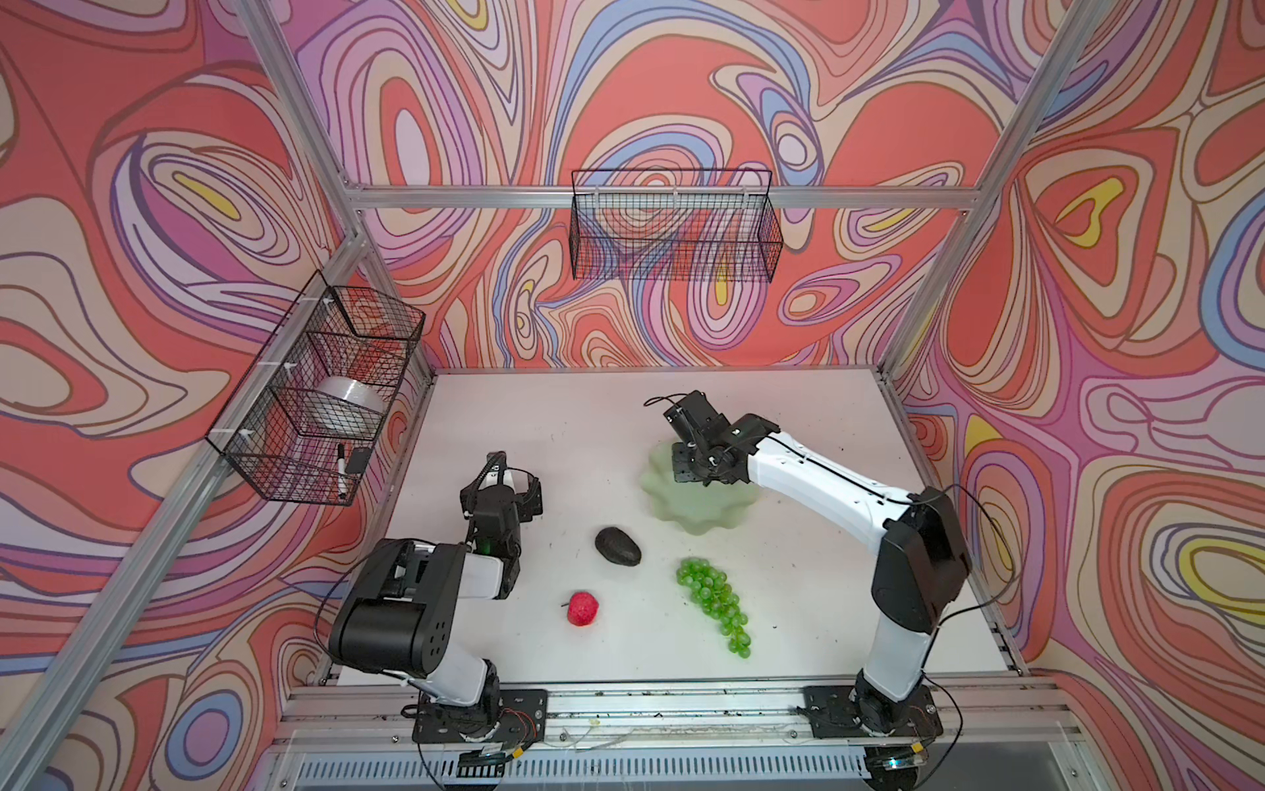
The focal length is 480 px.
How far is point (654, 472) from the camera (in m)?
0.998
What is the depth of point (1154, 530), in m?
0.627
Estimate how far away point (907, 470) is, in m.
1.079
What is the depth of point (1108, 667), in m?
0.693
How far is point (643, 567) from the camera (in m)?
0.904
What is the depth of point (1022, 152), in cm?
84.9
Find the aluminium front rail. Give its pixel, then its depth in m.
(323, 713), 0.759 m
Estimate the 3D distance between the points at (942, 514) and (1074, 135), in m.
0.704
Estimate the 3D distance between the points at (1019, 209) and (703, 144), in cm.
57.1
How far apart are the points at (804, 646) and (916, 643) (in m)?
0.306
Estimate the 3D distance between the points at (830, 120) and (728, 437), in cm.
63.6
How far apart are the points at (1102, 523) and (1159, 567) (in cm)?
8.6
